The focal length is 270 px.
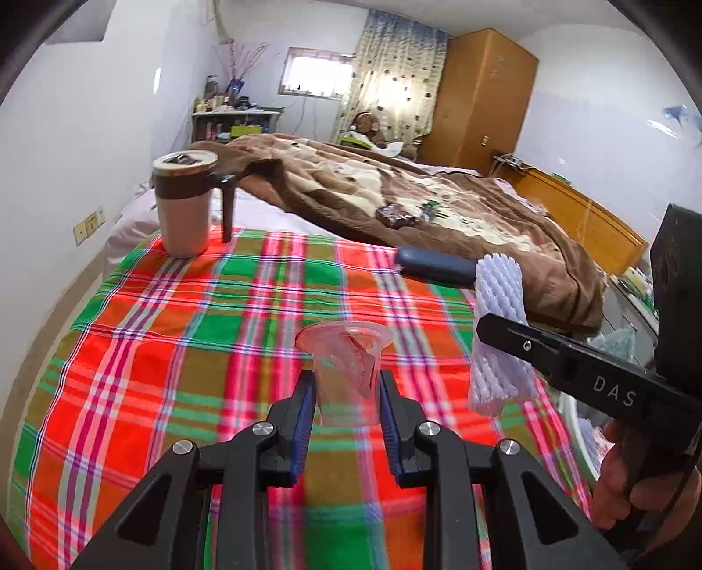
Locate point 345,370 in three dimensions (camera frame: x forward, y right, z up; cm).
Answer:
(11.1, -0.1, -2.6)

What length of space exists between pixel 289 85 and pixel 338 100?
0.48m

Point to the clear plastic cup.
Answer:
(346, 372)

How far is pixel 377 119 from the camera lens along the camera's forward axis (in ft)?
6.71

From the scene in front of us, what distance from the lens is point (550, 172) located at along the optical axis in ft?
4.40

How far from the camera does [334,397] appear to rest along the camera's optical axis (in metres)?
0.11

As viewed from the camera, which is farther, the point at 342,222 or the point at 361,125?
the point at 361,125

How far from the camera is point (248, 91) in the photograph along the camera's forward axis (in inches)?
68.67

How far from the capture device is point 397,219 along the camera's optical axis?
710 millimetres

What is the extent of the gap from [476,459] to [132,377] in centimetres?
25.0

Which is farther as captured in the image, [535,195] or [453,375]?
[535,195]

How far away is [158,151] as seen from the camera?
1217 millimetres

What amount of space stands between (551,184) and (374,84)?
1750 millimetres

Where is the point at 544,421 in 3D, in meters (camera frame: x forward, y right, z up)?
(0.223, 0.219, -0.126)

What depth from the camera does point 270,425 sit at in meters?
0.08

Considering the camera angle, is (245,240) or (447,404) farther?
(245,240)

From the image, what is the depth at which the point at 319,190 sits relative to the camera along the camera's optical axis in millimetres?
725

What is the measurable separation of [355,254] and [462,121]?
6.696 ft
